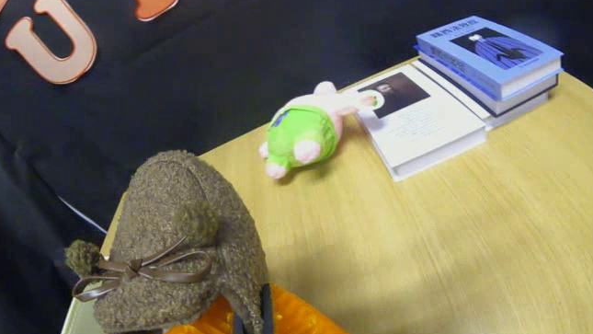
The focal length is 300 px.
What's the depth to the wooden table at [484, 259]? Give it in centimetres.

Around 27.7 cm.

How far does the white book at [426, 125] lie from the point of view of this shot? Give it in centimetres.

Somewhere near 43.0 cm.

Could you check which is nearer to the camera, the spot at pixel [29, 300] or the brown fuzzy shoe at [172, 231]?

The brown fuzzy shoe at [172, 231] is nearer the lens.

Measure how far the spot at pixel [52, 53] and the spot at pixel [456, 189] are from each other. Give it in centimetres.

Somewhere around 96.9 cm.

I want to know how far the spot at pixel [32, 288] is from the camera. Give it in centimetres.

I'd say 58.8 cm.

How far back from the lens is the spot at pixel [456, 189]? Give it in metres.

About 0.364 m.

